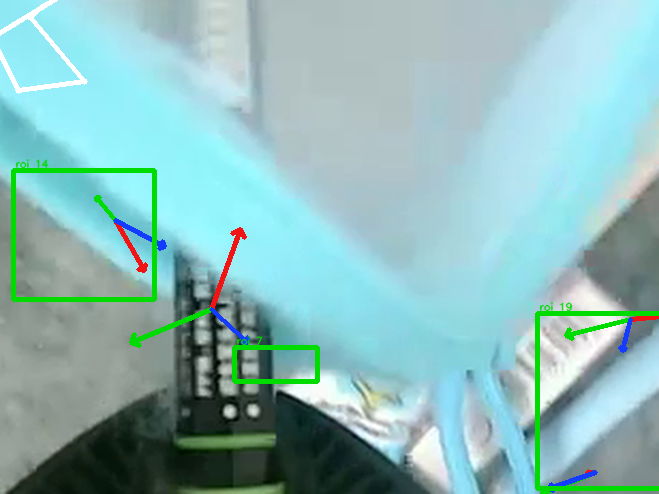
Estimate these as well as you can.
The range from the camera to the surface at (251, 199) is 4.5 inches.
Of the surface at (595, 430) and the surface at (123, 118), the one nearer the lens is the surface at (123, 118).
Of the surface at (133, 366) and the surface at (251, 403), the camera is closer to the surface at (251, 403).
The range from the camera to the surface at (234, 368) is 4.7 inches.
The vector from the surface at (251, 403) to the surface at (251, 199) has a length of 1.0 inches.
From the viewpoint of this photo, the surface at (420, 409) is 8.9 inches away.
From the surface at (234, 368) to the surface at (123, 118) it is 1.4 inches.
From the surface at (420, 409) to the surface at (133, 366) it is 2.7 inches.
